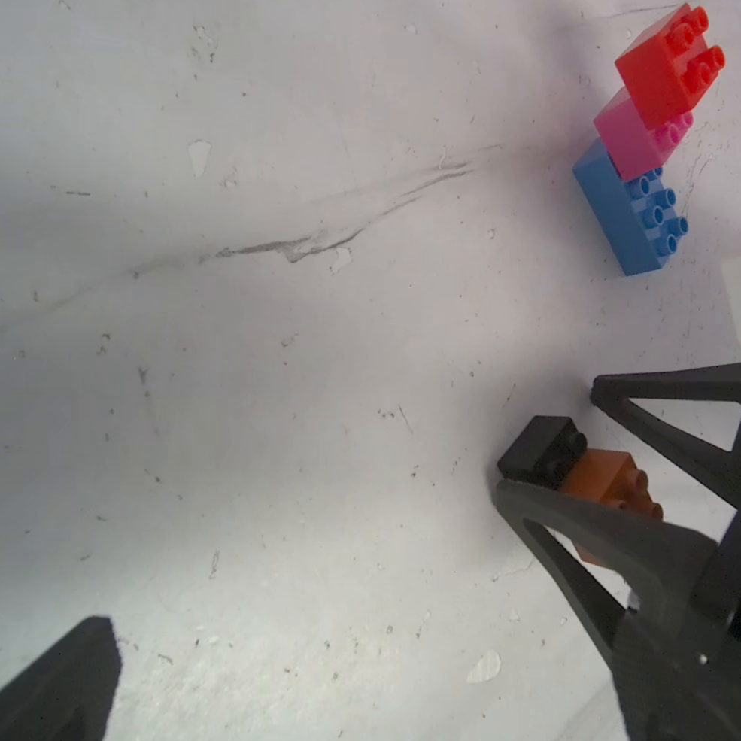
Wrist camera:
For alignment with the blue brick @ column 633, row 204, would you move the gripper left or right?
right
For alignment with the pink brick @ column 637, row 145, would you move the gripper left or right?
right
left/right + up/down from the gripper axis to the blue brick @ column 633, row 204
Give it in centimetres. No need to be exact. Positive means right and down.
13, -4
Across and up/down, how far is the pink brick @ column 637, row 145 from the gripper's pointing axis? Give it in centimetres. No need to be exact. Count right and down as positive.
12, -7
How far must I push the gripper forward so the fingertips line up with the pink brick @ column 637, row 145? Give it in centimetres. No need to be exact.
18
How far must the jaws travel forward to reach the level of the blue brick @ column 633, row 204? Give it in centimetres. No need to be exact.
19
